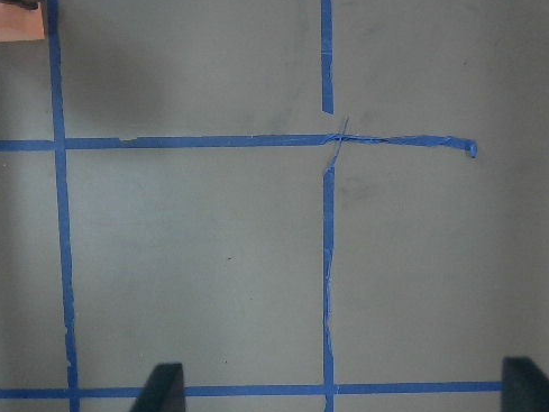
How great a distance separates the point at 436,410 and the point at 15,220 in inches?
17.41

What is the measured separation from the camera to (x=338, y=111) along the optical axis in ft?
1.538

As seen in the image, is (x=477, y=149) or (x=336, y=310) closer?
(x=477, y=149)

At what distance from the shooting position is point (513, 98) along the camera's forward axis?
1.503ft

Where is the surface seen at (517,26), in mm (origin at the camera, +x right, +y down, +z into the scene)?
(218, -162, 447)

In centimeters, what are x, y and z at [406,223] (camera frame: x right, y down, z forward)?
(12.4, 1.7, 48.2)

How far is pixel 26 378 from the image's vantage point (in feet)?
1.731

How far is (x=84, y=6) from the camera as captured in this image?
0.465m

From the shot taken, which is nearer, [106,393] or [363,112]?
[363,112]

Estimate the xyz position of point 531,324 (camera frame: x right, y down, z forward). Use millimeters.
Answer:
(247, 115, 492)

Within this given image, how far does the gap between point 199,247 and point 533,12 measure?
374 mm

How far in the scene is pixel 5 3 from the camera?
15.89 inches

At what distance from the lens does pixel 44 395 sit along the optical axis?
0.529 m

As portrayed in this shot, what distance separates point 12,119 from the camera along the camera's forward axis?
1.591ft

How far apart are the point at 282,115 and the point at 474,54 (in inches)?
7.18

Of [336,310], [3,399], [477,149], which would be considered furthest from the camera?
[3,399]

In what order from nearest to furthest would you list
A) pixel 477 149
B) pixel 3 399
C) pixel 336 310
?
pixel 477 149 < pixel 336 310 < pixel 3 399

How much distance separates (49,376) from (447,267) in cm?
39.8

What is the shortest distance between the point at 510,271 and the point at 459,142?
0.133m

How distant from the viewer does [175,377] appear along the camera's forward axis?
14.0cm

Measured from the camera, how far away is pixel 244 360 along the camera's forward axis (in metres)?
0.512

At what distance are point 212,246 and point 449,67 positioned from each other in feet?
0.898

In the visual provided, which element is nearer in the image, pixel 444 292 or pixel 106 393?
pixel 444 292
